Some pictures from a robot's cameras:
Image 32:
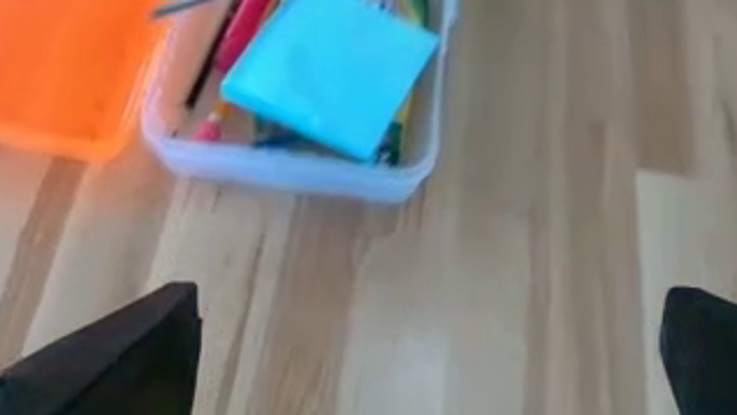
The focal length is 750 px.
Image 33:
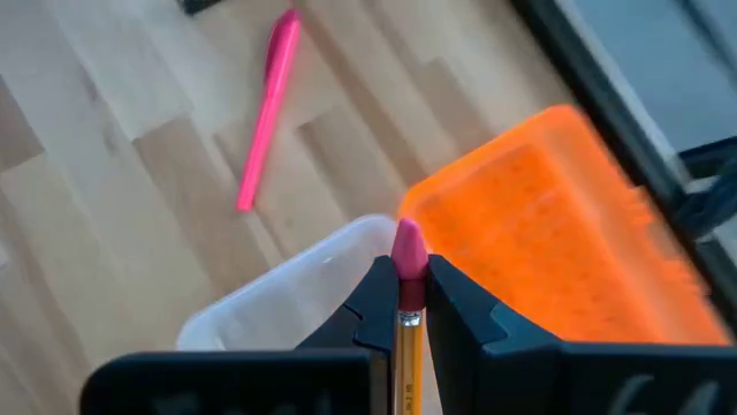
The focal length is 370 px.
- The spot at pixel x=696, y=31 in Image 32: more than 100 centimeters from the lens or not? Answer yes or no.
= no
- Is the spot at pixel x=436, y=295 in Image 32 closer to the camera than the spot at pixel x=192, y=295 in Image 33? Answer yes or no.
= no
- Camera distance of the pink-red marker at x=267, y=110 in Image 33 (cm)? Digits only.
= 24.0
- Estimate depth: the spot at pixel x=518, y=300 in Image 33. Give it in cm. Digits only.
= 24.8
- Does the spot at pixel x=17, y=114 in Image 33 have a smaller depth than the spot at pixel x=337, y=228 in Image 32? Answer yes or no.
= yes
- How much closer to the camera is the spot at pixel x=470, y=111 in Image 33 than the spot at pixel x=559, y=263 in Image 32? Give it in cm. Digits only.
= 9.1
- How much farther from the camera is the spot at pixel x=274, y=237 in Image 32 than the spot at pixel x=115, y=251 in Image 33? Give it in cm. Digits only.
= 13.0
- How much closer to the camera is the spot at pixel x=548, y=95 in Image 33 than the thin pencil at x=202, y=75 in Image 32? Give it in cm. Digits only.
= 10.8
